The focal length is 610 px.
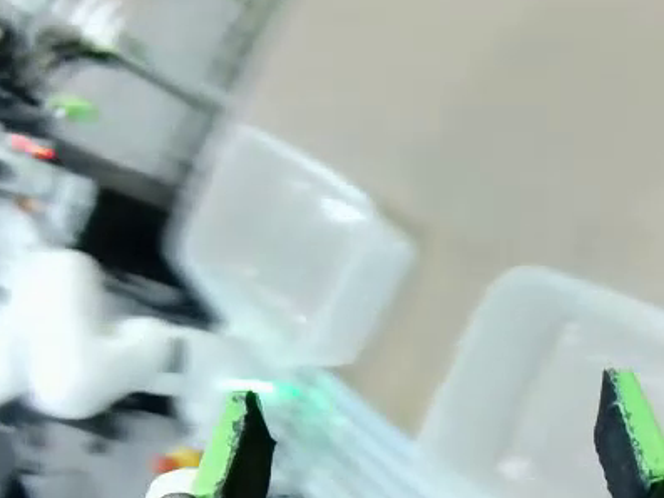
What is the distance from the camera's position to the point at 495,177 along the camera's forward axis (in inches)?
24.52

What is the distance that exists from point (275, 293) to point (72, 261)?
320mm

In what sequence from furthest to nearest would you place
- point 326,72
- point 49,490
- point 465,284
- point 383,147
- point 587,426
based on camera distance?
1. point 49,490
2. point 326,72
3. point 383,147
4. point 465,284
5. point 587,426

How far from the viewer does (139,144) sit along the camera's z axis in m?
2.84

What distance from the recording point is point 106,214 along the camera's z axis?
1911mm

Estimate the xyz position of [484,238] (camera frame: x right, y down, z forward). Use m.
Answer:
(0.156, -0.011, 0.613)

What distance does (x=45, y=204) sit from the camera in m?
2.01

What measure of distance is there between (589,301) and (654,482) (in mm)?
430

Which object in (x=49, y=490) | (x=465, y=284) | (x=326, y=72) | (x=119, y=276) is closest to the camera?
(x=465, y=284)

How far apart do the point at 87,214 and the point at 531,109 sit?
1.61 metres

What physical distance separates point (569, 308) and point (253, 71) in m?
0.77

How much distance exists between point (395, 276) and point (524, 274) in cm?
23.4

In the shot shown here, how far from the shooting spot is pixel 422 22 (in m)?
0.79

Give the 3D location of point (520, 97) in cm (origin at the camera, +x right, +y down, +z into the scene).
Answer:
(20.5, -16.8, 63.1)

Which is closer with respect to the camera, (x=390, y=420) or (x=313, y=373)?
(x=390, y=420)

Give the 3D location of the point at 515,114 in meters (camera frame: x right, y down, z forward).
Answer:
(0.198, -0.148, 0.629)

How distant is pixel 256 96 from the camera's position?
3.399ft

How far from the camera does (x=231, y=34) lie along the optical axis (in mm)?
2967

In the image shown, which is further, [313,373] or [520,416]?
[313,373]

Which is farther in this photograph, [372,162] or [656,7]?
[372,162]

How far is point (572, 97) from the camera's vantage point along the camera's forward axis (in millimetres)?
582

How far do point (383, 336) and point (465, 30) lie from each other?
1.287 ft

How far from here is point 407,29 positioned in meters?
0.80
